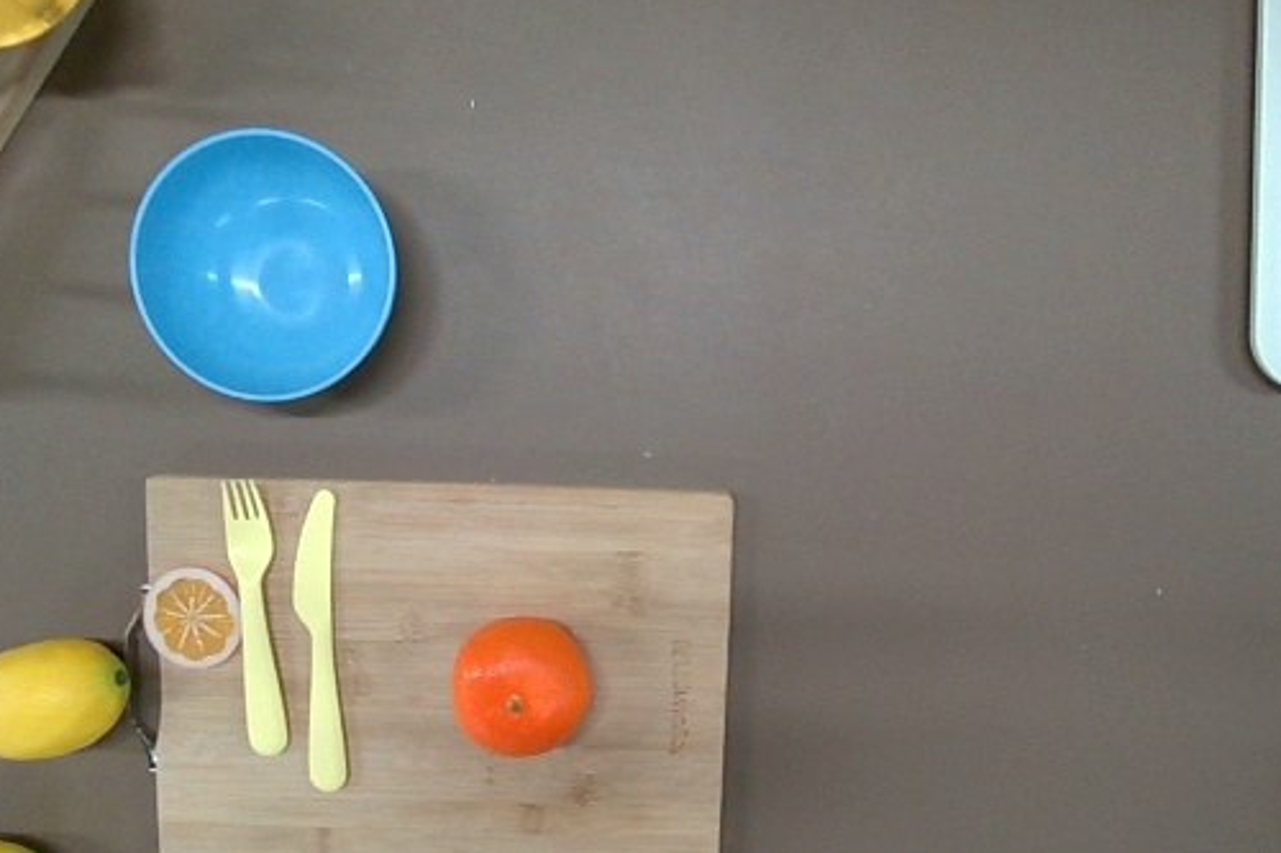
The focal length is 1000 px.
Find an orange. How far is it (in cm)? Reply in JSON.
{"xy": [521, 667], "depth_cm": 51.2}
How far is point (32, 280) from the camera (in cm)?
55.5
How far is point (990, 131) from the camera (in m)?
0.55
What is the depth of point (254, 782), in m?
0.58
